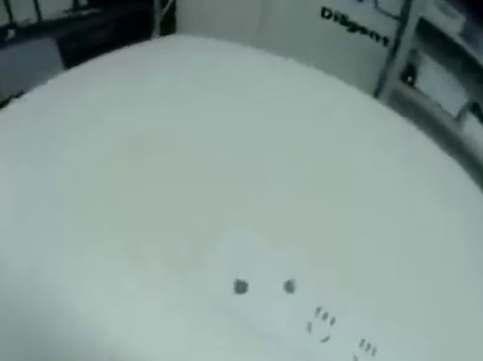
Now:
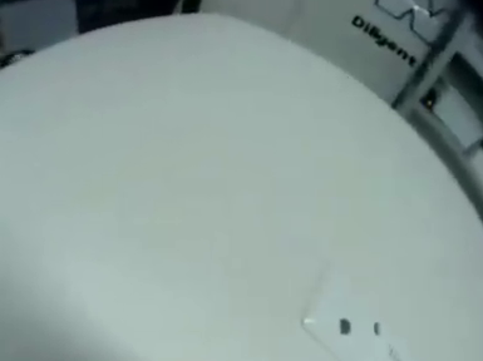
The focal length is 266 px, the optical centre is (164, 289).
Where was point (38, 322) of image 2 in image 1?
out of view
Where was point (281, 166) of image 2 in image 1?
[185, 158]
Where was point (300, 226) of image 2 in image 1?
[194, 204]
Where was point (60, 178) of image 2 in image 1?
[10, 206]
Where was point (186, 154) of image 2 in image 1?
[98, 170]
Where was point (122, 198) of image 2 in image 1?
[46, 213]
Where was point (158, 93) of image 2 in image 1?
[89, 124]
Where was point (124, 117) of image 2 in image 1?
[59, 151]
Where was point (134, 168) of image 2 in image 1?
[58, 189]
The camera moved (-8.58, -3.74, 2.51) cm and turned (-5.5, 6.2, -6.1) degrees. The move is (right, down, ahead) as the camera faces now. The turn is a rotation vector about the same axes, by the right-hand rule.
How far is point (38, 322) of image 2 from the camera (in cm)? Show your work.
In image 1: out of view, so can't triangulate
Depth ≈ 13.2 cm
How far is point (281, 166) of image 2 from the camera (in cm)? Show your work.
In image 1: (185, 158)
Lens distortion: too large to triangulate
Depth ≈ 18.5 cm
